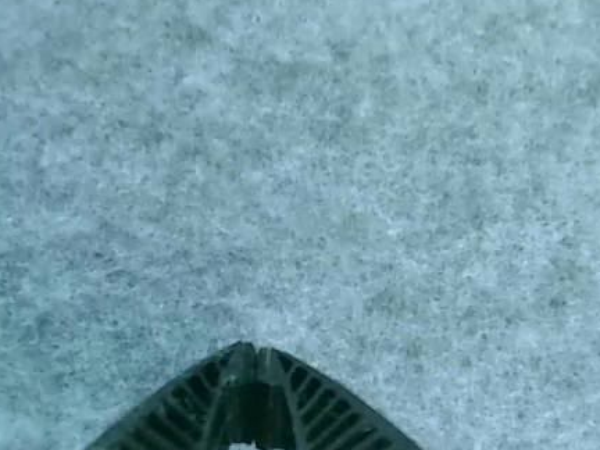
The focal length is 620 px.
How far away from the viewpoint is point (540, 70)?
16.0 centimetres

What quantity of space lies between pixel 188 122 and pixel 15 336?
2.46 inches

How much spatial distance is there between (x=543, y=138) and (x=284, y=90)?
66 mm

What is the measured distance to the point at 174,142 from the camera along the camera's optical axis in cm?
15.1

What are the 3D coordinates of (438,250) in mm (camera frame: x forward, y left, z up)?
(150, -33, -6)

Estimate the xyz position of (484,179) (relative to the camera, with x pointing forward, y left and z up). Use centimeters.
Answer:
(15.4, -4.5, 1.1)

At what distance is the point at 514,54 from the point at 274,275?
0.08 m

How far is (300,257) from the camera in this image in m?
0.15

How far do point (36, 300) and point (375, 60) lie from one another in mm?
99

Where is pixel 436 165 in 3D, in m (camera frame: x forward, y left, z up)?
(0.153, -0.034, 0.014)

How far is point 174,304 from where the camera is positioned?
144 millimetres

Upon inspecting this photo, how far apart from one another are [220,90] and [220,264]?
42 millimetres

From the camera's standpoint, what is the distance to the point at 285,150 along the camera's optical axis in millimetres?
152

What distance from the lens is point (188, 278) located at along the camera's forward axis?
0.476 ft

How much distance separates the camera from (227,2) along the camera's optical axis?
15.8 cm

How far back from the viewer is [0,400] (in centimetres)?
13.8

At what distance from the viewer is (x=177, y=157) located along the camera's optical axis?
150 mm

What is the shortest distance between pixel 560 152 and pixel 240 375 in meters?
0.10
